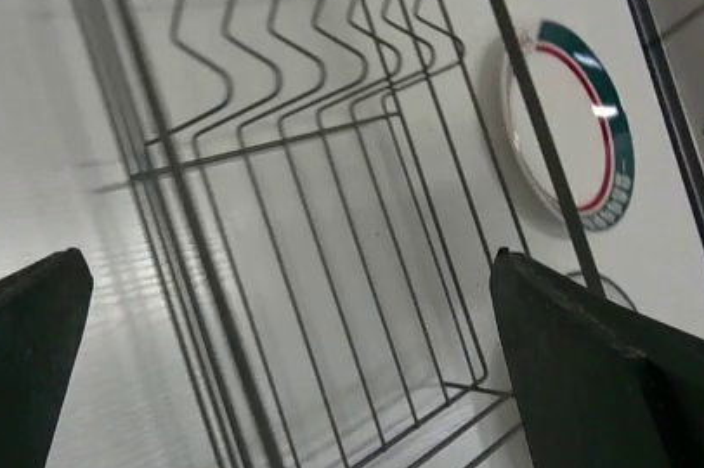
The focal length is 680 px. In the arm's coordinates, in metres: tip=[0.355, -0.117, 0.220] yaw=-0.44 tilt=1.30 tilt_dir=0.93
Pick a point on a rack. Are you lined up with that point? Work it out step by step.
Rack: at (278, 51)
Going straight down, the gripper lands at: (26, 358)
Offset right in the image ~ 0.128 m
Offset up in the image ~ 0.203 m
Image right, in the arm's axes = (cos(yaw), sin(yaw)) = (cos(-0.44), sin(-0.44)) = (0.905, -0.426)
Image up, in the arm's axes = (-sin(yaw), cos(yaw)) = (0.426, 0.905)
Move = offset right * image right + offset up * image up = 0.128 * (0.905, -0.426) + 0.203 * (0.426, 0.905) = (0.202, 0.129) m
Target = tip + move = (0.355, -0.117) + (0.202, 0.129) = (0.557, 0.012) m
Distance to move = sqrt(0.202**2 + 0.129**2) = 0.240 m
Lined up (within 0.02 m)? 0.240 >= 0.02, so no
